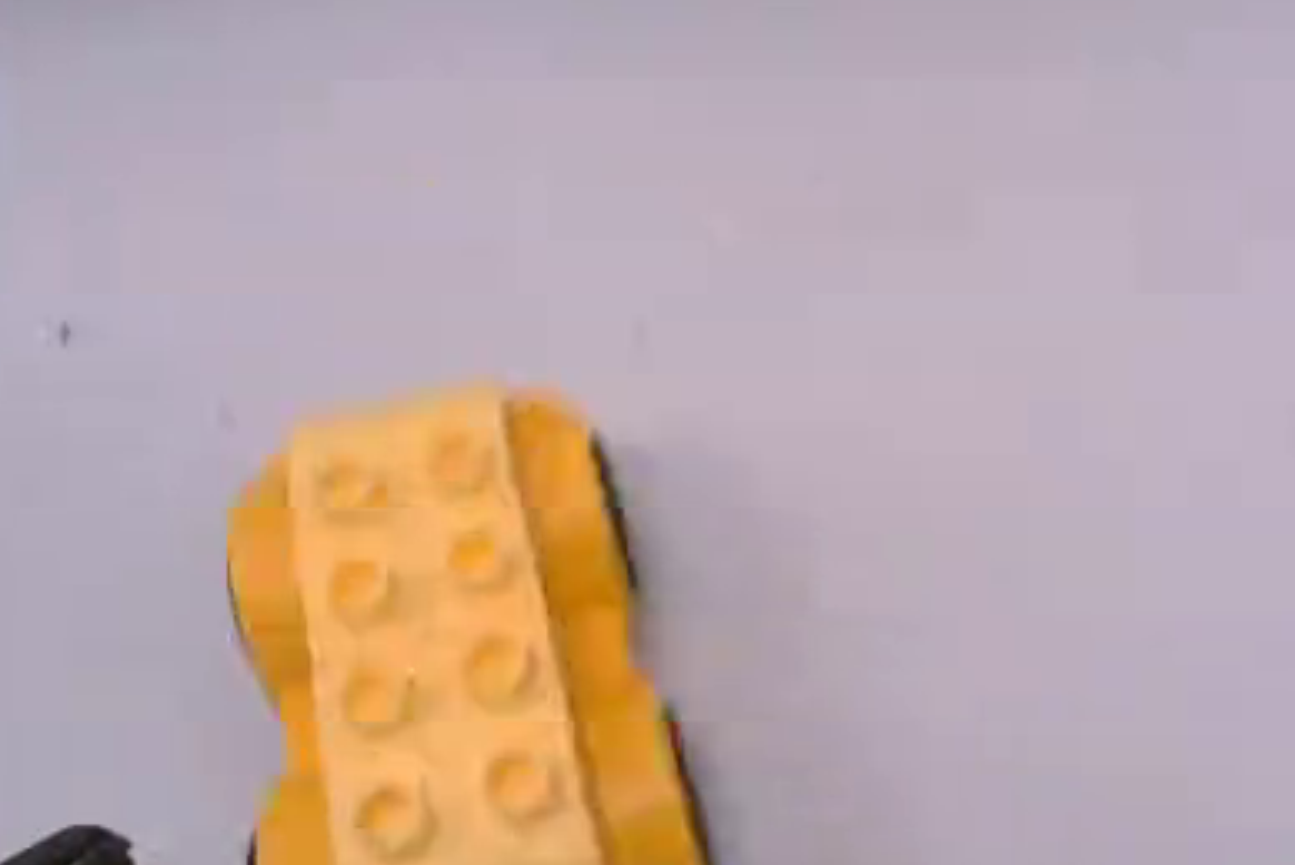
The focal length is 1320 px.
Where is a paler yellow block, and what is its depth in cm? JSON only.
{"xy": [475, 853], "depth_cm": 16.4}
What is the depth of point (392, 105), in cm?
28.6
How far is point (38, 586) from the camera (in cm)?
22.7
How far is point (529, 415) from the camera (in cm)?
21.1
